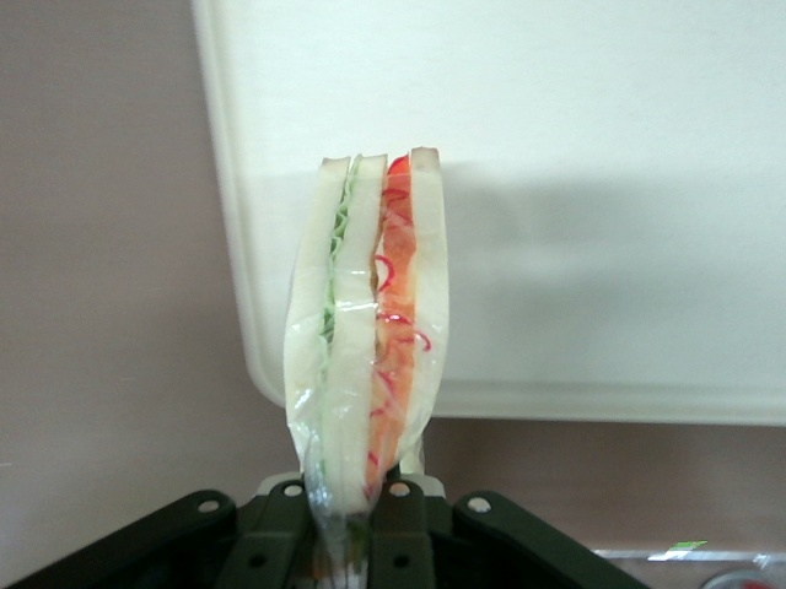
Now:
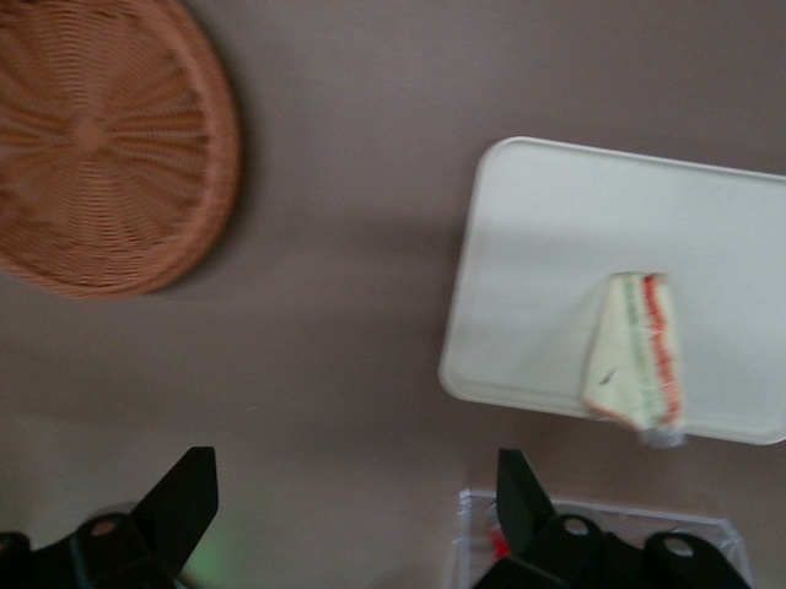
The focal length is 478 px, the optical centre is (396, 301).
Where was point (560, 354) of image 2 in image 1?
[463, 303]
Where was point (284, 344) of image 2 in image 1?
[12, 355]
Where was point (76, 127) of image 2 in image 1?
out of view
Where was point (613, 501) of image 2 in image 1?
[611, 534]
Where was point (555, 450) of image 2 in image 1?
[496, 468]
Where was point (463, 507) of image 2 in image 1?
hidden
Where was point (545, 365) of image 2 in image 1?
hidden
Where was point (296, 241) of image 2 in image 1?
out of view
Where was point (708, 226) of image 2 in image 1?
out of view
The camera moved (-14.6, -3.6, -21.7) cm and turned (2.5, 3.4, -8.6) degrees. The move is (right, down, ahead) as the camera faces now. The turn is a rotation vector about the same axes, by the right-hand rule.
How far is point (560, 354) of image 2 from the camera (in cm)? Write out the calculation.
In image 1: (463, 303)
Lens distortion: small
With the camera's turn undone = (463, 303) rotated by (-2.5, -3.4, 8.6) degrees = (432, 332)
Parallax in x = 432 - 560 = -128 px
Pixels from centre = 432 - 396 = 36 px
Depth = (focal length · move right - pixels from centre · move ahead) / parallax = (478 · (-14.6) - 36 · (-21.7)) / (-128) = (-6978.8 - (-781.2)) / (-128) = -6197.6 / (-128) = 48.4 cm
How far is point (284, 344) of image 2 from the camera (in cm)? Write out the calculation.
In image 1: (12, 355)
Lens distortion: small
With the camera's turn undone = (12, 355) rotated by (-2.5, -3.4, 8.6) degrees = (-44, 316)
Parallax in x = -44 - 284 = -328 px
Pixels from centre = -44 - 396 = -440 px
Depth = (focal length · move right - pixels from centre · move ahead) / parallax = (478 · (-14.6) - (-440) · (-21.7)) / (-328) = (-6978.8 - 9548) / (-328) = -16526.8 / (-328) = 50.4 cm
